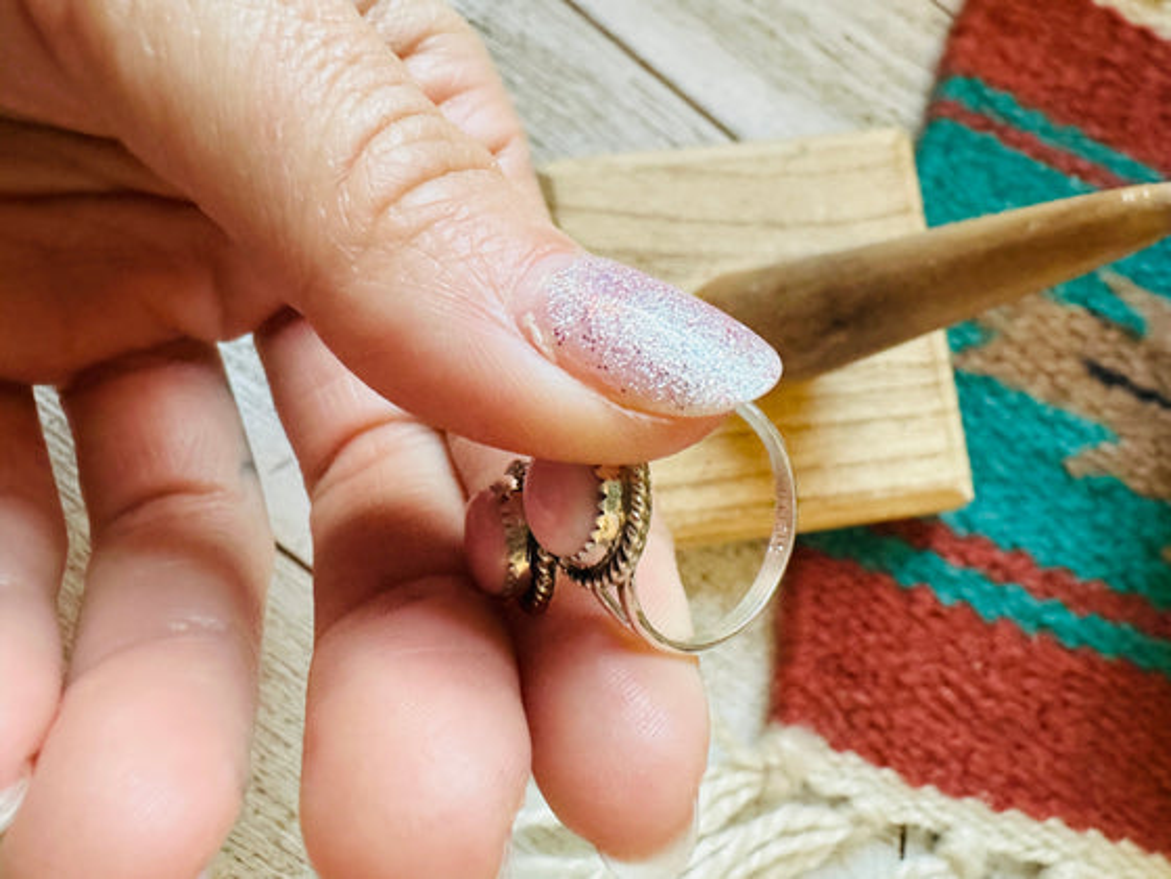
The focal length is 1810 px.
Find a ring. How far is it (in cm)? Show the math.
Pixel: (630, 543)
Endpoints: (509, 559), (795, 530)
Size in pixels = sqrt((795 - 509)^2 + (559 - 530)^2) = 287 px
True size: about 2.4 cm
Distance from the camera = focal length * true size / size in pixels = 1810 * 2.4 / 287 = 15.1 cm
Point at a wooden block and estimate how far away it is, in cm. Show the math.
Pixel: (831, 415)
Endpoints: (693, 151), (885, 515)
Size in pixels = sqrt((885 - 693)^2 + (515 - 151)^2) = 412 px
True size: about 4.8 cm
Distance from the camera = focal length * true size / size in pixels = 1810 * 4.8 / 412 = 21.1 cm
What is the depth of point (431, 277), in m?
0.132
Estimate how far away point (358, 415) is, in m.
0.179
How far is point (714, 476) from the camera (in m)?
0.202
